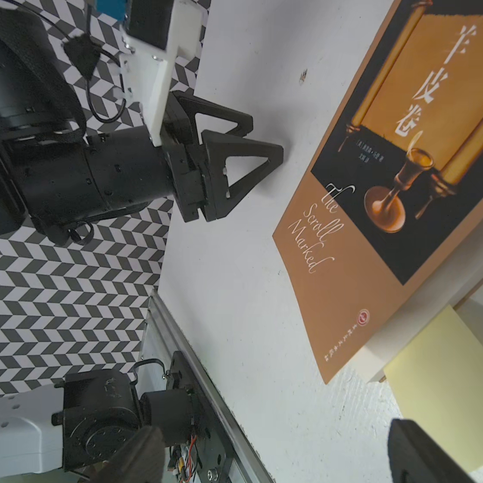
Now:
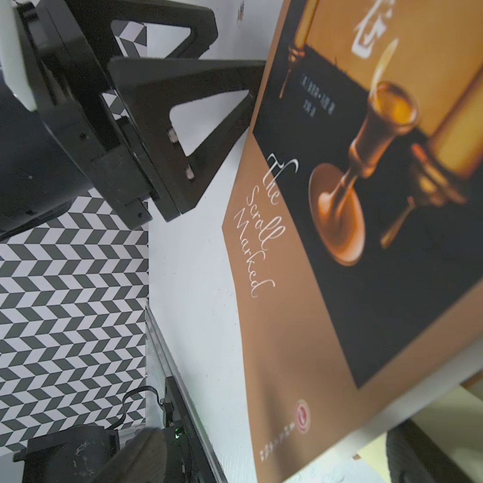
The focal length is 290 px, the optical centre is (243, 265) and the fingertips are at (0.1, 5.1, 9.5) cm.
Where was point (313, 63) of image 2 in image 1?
[366, 135]
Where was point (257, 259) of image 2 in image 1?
[315, 248]
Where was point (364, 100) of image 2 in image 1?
[403, 155]
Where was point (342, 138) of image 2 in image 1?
[389, 173]
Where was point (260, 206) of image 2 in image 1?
[318, 215]
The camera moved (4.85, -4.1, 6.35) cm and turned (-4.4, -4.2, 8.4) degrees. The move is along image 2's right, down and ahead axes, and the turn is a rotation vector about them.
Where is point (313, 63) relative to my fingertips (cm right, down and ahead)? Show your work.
Match in image 1: (366, 135)
Lens distortion: small
Corrected for the turn = (366, 135) rotated by (4.4, 4.2, -8.4) degrees = (374, 83)
Shift in x = 374 - 313 = 61 px
Pixels from centre = 374 - 243 = 131 px
Depth = (focal length × move right - pixels from centre × move ahead) / shift = (290 × 4.85 - 131 × 6.35) / 61 = (1406.5 - 831.85) / 61 = 574.65 / 61 = 9.4 cm
Right of the camera ≈ 2.3 cm
Down from the camera ≈ -6.1 cm
From the fingertips = (right, down, depth) - fingertips = (2.3, -6.1, 9.4) - (0.1, 5.1, 9.5) = (2.2, -11.2, -0.1) cm
If I closed now, would that point be between the fingertips? no
